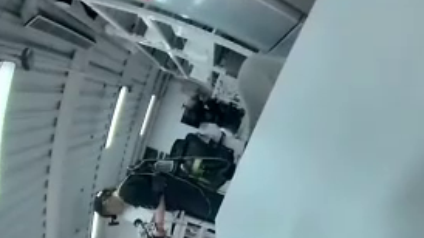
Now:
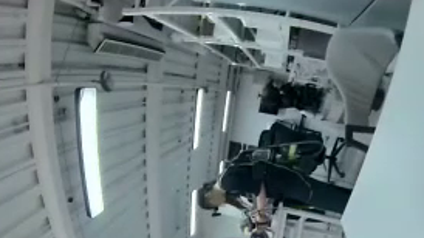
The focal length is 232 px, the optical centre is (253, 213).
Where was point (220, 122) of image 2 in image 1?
[139, 125]
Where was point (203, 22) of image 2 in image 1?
[138, 21]
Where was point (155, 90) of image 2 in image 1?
[76, 78]
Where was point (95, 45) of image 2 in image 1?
[26, 19]
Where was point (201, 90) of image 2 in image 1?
[125, 88]
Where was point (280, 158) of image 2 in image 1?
[184, 171]
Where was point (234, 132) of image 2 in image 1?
[152, 137]
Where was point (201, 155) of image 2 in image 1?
[113, 156]
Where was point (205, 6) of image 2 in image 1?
[140, 7]
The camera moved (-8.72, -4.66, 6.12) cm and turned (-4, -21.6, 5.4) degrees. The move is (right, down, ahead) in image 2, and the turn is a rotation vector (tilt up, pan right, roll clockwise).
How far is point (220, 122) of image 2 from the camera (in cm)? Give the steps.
Same point in image 1: (139, 125)
Lens distortion: too large to triangulate
Estimated depth ≈ 512.3 cm
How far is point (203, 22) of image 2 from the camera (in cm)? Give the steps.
Same point in image 1: (138, 21)
Lens distortion: too large to triangulate
Estimated depth ≈ 183.8 cm
